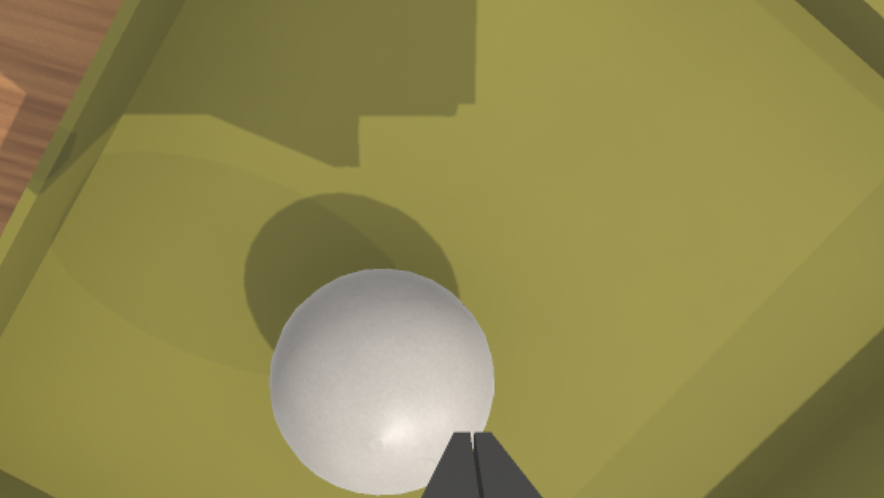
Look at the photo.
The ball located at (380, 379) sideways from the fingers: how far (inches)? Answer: Left: 0.7 inches.
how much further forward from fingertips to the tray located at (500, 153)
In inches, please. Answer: 3.4 inches.
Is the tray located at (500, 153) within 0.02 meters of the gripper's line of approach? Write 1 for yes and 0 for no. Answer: 0
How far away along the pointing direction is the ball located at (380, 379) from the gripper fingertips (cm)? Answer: 3.3 centimeters.
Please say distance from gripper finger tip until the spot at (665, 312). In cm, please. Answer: 10.6 centimeters.
